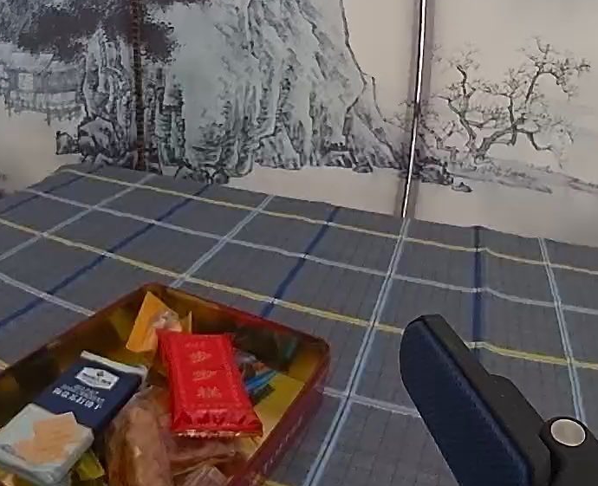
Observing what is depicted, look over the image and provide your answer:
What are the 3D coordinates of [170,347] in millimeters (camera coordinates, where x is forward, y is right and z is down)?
(389, -94, 80)

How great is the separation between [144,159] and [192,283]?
49.4cm

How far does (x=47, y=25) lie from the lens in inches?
34.99

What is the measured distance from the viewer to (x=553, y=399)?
423 millimetres

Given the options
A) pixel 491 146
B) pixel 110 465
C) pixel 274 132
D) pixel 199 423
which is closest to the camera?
pixel 110 465

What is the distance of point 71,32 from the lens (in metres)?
0.887

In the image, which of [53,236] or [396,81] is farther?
[396,81]

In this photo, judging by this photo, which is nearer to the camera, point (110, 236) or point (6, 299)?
point (6, 299)

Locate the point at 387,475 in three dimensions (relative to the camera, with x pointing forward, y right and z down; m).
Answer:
(0.350, 0.069, 0.163)

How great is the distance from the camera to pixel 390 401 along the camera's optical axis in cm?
42.0

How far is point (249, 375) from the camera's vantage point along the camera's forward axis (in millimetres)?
411

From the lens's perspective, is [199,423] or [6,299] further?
[6,299]

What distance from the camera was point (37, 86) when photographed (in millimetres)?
951

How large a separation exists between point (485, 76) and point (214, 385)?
25.81 inches

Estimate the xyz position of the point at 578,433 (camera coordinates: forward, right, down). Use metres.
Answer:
(0.079, 0.049, 0.034)

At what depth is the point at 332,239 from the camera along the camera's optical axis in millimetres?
690

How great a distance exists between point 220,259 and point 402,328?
0.227m

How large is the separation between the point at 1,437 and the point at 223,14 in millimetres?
753

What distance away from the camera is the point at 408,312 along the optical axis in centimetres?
54.8

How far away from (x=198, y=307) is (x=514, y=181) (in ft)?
1.990

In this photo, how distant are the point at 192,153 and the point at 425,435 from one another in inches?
27.84

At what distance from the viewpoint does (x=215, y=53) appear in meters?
0.863

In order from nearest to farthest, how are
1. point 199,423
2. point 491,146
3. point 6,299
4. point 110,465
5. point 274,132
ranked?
point 110,465
point 199,423
point 6,299
point 491,146
point 274,132
